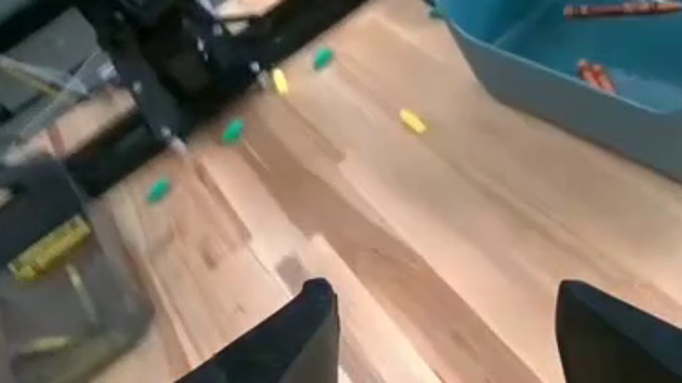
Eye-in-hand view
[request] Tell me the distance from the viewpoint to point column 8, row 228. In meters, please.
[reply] 0.573 m.
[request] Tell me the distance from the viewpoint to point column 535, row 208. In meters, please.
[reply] 0.395 m.
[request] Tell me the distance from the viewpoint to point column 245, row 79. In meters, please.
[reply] 0.605 m.
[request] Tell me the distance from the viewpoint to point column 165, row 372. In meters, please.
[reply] 0.440 m.
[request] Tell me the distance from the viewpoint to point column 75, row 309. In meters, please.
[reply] 0.513 m.
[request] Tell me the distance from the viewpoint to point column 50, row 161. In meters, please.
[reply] 0.554 m.
